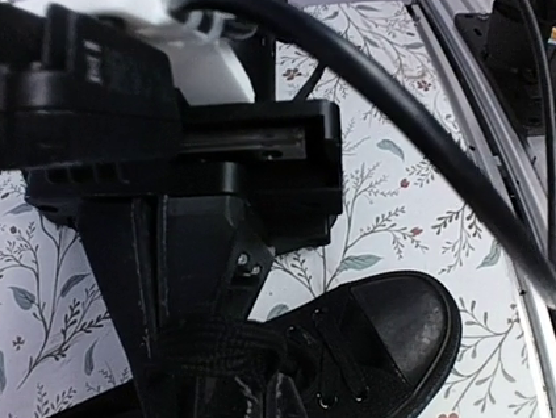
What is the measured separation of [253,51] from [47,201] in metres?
0.08

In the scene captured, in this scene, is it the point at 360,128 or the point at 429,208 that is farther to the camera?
the point at 360,128

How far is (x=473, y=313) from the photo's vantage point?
0.846 feet

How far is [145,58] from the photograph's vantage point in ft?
0.23

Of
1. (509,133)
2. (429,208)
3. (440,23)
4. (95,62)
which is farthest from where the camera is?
(440,23)

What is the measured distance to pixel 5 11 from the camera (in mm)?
45

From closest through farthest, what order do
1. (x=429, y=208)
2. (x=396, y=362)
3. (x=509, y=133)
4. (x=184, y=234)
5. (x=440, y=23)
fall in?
(x=184, y=234), (x=396, y=362), (x=429, y=208), (x=509, y=133), (x=440, y=23)

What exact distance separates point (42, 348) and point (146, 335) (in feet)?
0.69

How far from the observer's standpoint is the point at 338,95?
0.40m

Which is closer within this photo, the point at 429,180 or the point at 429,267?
the point at 429,267

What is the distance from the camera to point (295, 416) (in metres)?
0.08

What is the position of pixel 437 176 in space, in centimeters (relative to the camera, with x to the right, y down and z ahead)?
(12.2, -2.3, 32.8)

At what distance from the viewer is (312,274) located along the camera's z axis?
292 millimetres

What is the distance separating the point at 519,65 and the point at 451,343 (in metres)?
0.29

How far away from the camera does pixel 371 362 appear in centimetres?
20.9

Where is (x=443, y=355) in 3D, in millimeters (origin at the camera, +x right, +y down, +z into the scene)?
(83, 75, 208)

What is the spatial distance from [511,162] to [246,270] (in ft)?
0.93

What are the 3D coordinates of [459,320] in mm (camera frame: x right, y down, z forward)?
(96, 60, 220)

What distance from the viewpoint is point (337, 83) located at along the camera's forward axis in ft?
1.35

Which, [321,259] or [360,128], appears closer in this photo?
[321,259]

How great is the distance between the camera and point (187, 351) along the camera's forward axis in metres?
0.12

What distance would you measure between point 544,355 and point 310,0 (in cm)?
48.6

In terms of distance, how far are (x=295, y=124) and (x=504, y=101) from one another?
1.053ft
